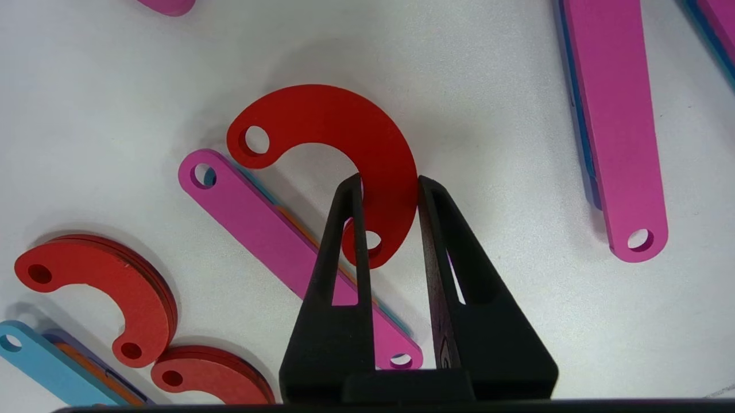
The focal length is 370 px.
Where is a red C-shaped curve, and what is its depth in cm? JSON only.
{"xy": [307, 113], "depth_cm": 12.0}
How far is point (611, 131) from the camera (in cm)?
12.4
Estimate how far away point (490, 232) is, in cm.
15.0
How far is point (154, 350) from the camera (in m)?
0.17
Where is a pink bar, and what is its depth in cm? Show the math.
Location: (606, 22)
Opposite edges: (589, 132), (653, 124)
Size in pixels = √((653 − 589)² + (132 − 124)²) = 64 px
Actual size ≈ 2.1 cm
Depth = focal length × actual size ÷ size in pixels = 370 × 2.1 ÷ 64 = 12.1 cm
